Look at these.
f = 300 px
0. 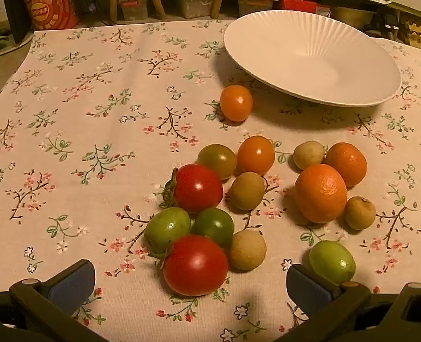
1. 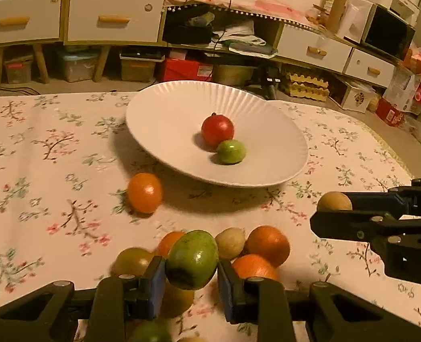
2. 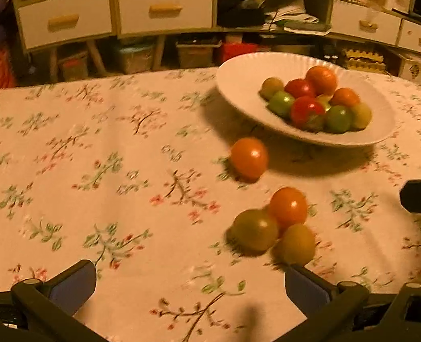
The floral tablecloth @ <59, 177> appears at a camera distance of 245 mm.
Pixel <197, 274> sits 188 mm from the camera.
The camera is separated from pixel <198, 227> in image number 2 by 218 mm.
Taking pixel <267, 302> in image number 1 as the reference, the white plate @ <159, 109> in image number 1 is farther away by 271 mm.
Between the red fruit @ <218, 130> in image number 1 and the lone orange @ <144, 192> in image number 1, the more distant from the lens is the red fruit.
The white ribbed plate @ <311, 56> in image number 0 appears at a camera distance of 354 mm.
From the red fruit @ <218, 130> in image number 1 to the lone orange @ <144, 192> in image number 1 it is 128 mm.
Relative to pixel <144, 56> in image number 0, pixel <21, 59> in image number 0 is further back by 718 mm.
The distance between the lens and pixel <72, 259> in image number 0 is 201 mm.
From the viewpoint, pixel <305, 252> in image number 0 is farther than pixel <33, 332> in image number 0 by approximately 150 mm.
